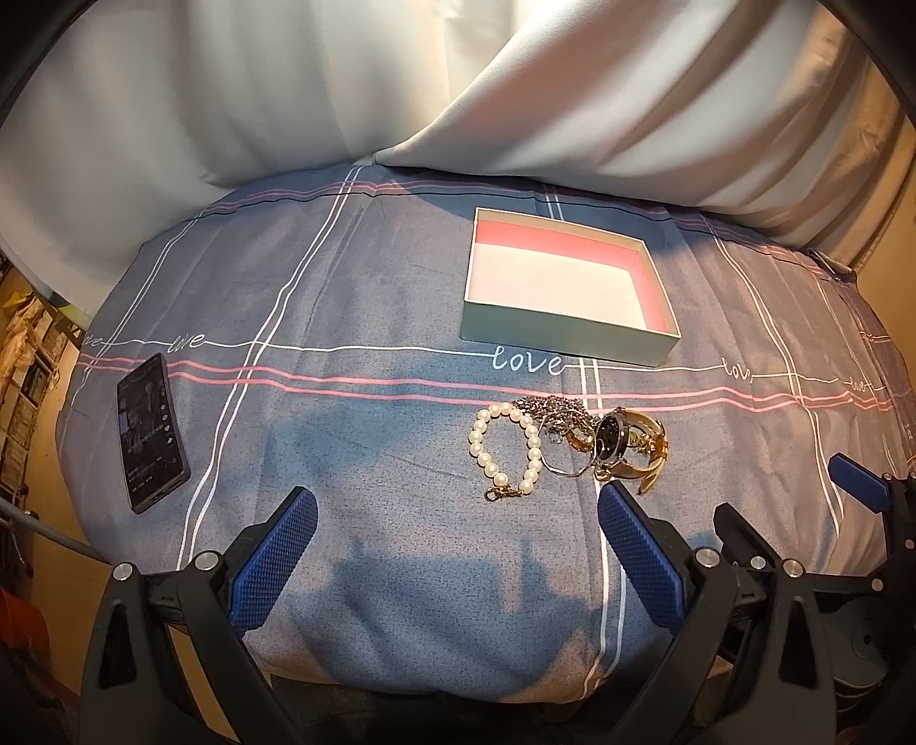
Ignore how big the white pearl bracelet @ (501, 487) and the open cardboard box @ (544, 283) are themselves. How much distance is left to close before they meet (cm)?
5.8

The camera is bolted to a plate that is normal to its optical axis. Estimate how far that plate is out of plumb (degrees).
54

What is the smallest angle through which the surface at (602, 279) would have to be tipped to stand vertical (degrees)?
86

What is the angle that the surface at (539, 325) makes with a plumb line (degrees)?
1

